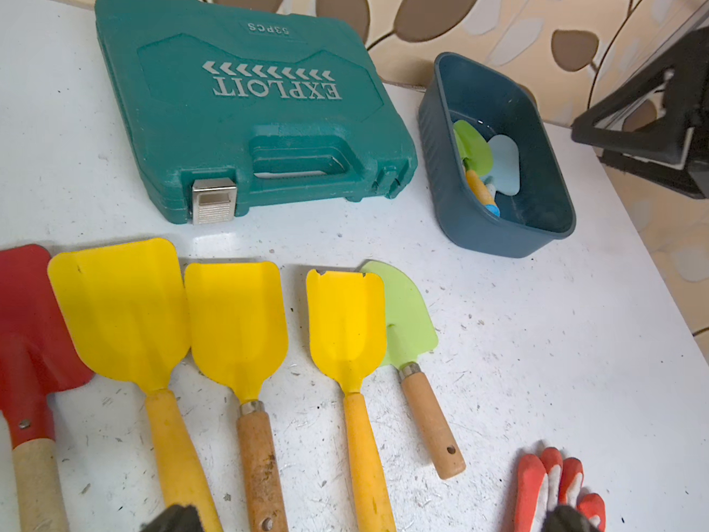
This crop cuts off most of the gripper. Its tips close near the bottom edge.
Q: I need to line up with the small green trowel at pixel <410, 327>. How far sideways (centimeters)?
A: Right by 3.7 centimeters
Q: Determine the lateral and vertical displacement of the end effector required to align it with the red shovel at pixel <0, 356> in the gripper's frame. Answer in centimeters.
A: Left by 21.7 centimeters, then down by 2.6 centimeters
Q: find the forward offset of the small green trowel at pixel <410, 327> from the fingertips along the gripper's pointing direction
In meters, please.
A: 0.235 meters
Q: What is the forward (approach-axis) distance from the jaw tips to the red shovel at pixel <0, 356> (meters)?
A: 0.117 meters
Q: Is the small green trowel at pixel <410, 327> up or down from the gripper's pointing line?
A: Down
